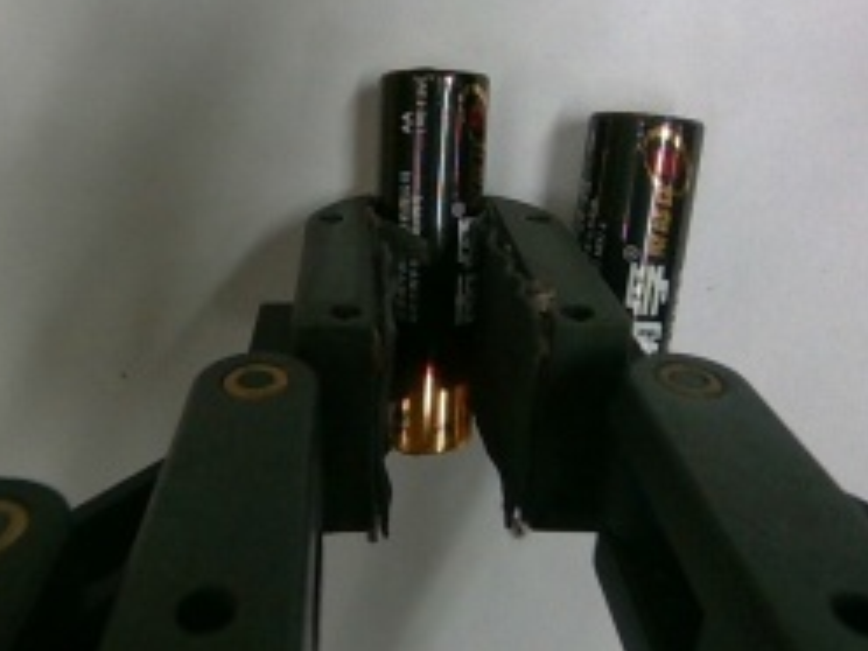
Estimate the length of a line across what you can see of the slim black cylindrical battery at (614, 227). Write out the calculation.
Real size ≈ 1.4 cm
Opposite edges: (574, 221), (685, 238)
Size in the image = √((685 − 574)² + (238 − 221)²) = 112 px
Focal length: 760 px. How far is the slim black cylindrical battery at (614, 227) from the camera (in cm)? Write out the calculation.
Depth = focal length × real size / size in the image = 760 × 1.4 / 112 = 9.5 cm
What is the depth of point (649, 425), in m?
0.06
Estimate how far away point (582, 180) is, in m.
0.10
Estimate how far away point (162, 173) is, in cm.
10.8
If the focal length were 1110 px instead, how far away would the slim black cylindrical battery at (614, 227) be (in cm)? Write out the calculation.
Depth = focal length × real size / size in the image = 1110 × 1.4 / 112 = 13.9 cm
